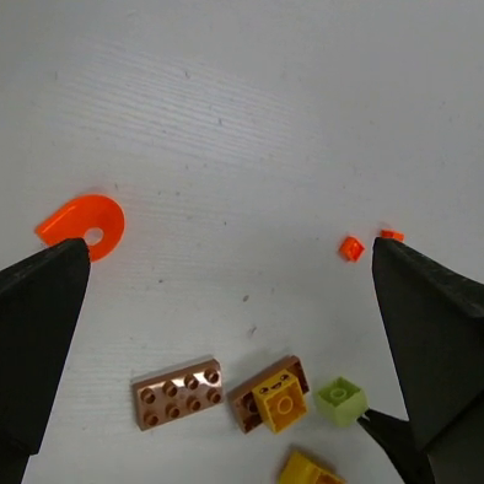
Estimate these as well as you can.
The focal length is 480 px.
In the image, the sideways direction toward the small red-orange square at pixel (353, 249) for the gripper is right.
The translation of the small red-orange square at pixel (353, 249) that puts it where the glossy pale green lego at pixel (342, 401) is, in camera coordinates, is 1.1 cm left, 12.5 cm down and 1.2 cm back.
